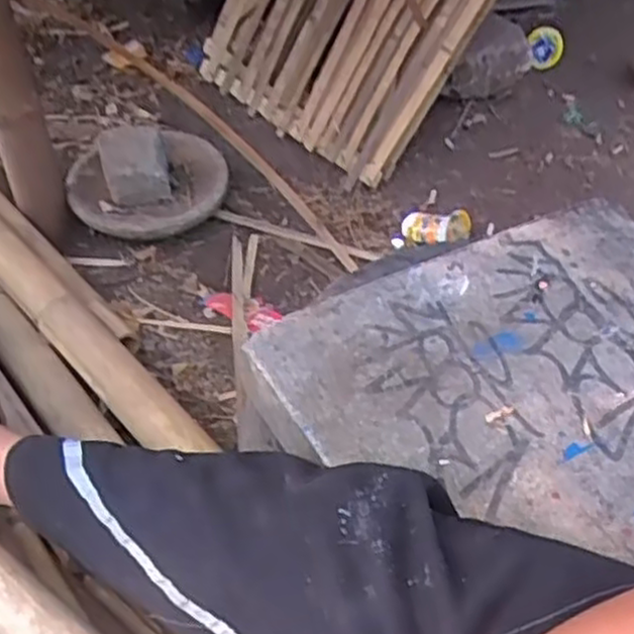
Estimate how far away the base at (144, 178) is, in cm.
120.5
